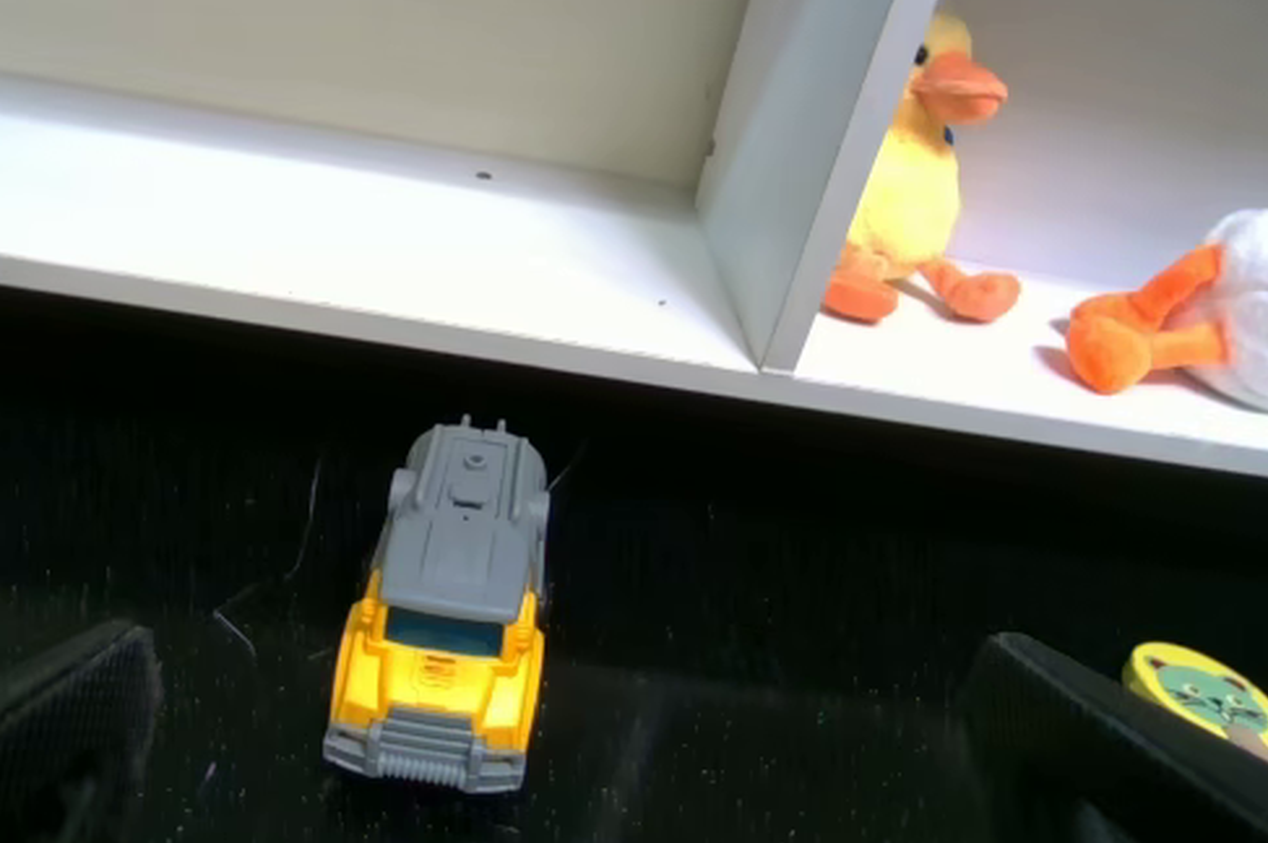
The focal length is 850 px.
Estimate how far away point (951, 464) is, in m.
0.45
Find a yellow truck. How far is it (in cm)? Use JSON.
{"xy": [443, 643], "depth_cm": 23.5}
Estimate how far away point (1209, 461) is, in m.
0.32
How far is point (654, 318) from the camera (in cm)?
32.4
